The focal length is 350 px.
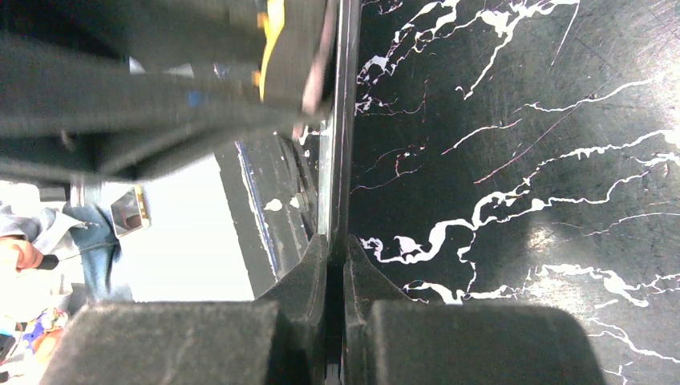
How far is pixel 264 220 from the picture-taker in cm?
38.7

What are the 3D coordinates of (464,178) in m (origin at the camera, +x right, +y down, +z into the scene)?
(0.083, -0.012, 0.232)

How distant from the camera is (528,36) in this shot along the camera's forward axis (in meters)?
0.197

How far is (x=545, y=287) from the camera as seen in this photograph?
8.22 inches

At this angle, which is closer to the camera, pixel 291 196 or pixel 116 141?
pixel 116 141

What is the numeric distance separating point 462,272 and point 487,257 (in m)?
0.022

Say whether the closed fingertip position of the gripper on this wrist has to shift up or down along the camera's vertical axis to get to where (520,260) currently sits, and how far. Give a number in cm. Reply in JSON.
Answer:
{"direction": "down", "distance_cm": 2.1}

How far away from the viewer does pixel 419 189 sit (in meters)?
0.255

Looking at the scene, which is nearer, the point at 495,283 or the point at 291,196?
the point at 495,283

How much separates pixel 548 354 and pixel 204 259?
51.4 cm

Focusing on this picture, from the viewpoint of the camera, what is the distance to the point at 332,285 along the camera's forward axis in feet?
0.347

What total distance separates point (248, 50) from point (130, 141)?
54 millimetres

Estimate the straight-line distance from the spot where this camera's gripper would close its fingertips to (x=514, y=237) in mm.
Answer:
130

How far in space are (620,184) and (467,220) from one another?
0.085m

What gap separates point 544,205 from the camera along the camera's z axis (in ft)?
0.668

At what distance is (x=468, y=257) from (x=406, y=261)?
5.0 cm

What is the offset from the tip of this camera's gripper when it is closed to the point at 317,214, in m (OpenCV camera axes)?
(-0.021, -0.001, 0.184)

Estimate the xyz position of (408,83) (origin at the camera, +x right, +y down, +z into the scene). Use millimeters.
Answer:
(49, -81, 249)

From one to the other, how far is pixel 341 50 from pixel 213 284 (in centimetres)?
46.2

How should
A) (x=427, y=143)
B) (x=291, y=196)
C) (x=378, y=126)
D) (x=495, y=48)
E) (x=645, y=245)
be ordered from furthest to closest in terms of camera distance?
(x=291, y=196) > (x=378, y=126) > (x=427, y=143) > (x=495, y=48) > (x=645, y=245)

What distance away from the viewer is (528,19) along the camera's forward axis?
0.195 metres

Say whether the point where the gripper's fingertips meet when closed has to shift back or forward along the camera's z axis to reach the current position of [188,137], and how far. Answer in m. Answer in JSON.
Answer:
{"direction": "back", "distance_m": 0.027}

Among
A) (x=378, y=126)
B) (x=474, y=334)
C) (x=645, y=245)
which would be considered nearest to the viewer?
(x=474, y=334)

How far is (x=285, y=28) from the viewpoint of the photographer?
0.086 metres

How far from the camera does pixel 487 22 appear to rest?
0.209 metres

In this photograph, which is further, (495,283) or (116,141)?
(495,283)

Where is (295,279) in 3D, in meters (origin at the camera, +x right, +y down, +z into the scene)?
(-0.012, 0.022, 0.094)
